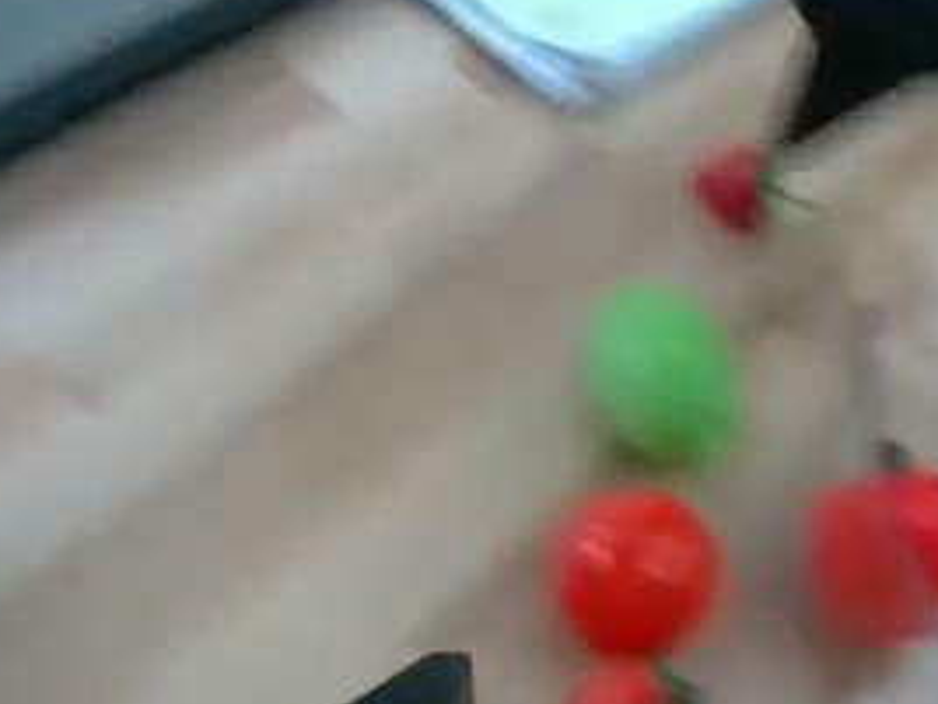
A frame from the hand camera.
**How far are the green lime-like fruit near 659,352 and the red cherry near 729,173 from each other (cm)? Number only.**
12

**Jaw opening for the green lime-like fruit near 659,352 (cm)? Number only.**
5

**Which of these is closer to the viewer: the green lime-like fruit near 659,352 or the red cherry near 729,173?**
green lime-like fruit

